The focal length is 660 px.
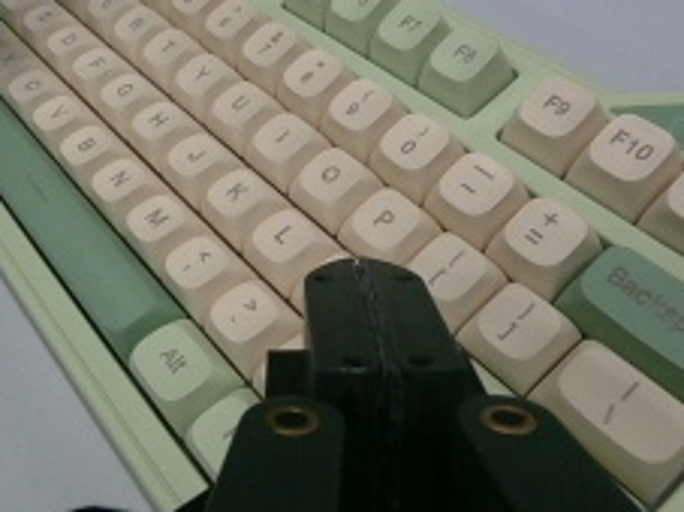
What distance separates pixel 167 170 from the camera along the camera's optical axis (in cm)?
17.2

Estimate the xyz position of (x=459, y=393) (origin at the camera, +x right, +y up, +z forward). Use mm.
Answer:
(13, -15, 72)

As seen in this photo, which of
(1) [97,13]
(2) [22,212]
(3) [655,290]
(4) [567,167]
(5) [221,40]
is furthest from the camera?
(1) [97,13]

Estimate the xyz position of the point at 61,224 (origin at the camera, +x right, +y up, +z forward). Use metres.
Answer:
(-0.073, 0.008, 0.167)

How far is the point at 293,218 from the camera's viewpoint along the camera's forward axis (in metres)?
0.155

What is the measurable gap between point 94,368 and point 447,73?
111mm

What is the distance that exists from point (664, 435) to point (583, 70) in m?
0.132

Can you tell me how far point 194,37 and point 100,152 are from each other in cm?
5.1

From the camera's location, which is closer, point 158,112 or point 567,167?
point 567,167

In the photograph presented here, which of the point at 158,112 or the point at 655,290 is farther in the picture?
the point at 158,112

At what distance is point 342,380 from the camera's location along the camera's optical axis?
7.1 centimetres

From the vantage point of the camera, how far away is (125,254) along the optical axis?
15.9cm

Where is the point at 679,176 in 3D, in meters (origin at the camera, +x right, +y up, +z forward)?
(0.068, 0.016, 0.138)

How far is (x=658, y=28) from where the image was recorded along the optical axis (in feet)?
0.713

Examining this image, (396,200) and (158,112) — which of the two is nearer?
(396,200)

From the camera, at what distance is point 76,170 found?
176 millimetres

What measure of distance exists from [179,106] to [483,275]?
106 millimetres

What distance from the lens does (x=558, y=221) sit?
0.139 m

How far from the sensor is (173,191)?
0.566 ft

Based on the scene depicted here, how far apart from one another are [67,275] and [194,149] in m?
0.046

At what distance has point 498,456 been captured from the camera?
0.061 meters

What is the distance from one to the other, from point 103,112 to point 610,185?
139 mm

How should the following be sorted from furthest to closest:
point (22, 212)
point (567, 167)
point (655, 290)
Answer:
point (22, 212) → point (567, 167) → point (655, 290)
